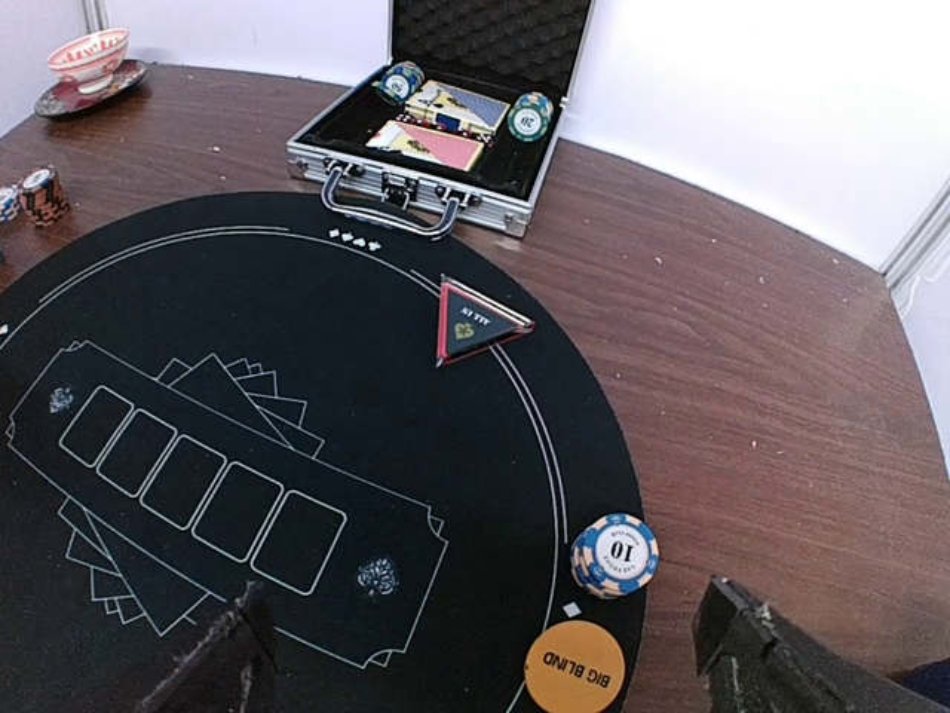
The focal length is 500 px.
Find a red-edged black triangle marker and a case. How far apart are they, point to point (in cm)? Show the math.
Red-edged black triangle marker: at (477, 323), depth ≈ 31.2 cm
Case: at (502, 51), depth ≈ 45.5 cm
Gap across the image ≈ 29.2 cm
Depth gap = 45.5 - 31.2 = 14.3 cm
Straight-line distance = √(gap across the image² + depth gap²) = √(29.2² + 14.3²) = 32.5 cm
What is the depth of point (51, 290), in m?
0.27
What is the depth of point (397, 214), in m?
0.36
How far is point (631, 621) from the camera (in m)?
0.22
